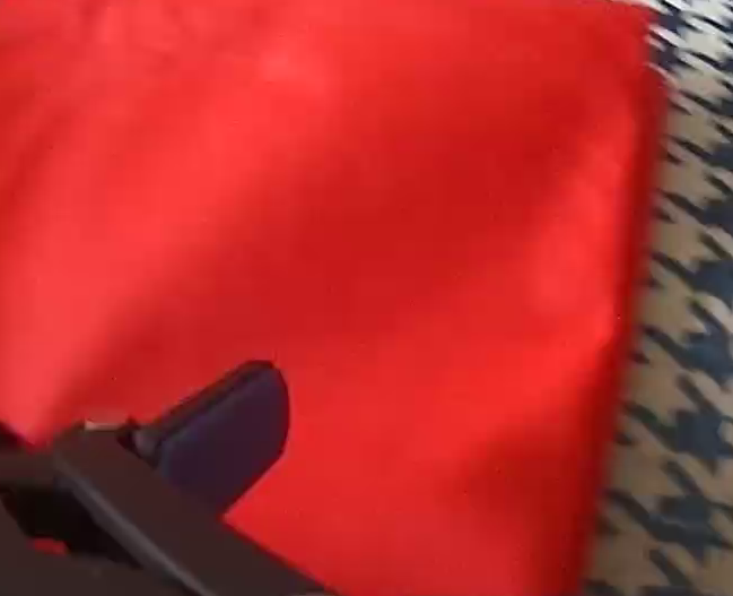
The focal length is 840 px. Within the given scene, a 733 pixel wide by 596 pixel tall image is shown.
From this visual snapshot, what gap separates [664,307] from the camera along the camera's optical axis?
0.197 metres

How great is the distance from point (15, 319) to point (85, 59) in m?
0.092

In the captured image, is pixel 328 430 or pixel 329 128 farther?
pixel 329 128

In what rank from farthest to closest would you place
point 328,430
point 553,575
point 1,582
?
point 328,430
point 553,575
point 1,582

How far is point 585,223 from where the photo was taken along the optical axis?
19.4 centimetres

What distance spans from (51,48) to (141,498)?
231 mm

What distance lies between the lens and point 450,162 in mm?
205

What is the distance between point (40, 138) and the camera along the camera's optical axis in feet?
0.837

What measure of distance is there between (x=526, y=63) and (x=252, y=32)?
8.3cm

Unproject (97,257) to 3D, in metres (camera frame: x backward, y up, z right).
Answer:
(-0.225, 0.009, -0.075)

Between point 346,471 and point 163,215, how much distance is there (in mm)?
91

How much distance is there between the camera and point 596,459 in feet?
0.558

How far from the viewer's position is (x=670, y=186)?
219mm

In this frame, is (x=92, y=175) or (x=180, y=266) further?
(x=92, y=175)

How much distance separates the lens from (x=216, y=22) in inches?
9.65

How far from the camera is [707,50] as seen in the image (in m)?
0.252

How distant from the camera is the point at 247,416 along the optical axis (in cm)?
11.5

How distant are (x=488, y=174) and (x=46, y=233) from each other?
13.1 cm

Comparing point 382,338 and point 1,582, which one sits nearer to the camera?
point 1,582

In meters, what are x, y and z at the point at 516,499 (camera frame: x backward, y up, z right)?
(-0.164, -0.041, 0.029)

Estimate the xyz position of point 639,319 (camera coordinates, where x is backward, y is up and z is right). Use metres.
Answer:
(-0.195, -0.006, 0.065)

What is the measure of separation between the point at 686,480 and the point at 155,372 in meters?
0.126

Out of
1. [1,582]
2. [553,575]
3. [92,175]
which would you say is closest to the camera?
[1,582]
